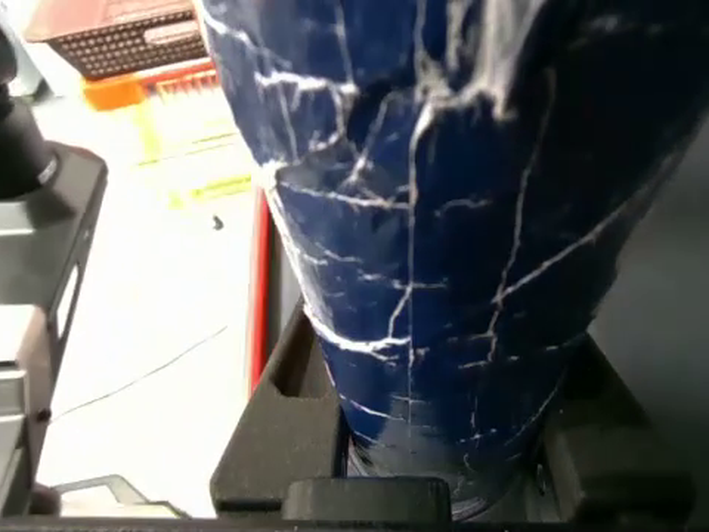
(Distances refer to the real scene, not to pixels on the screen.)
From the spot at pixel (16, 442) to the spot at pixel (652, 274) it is 417 mm.
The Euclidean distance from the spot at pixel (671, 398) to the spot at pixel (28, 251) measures 476 mm.
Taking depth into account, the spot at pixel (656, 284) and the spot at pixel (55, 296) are 431 mm apart.
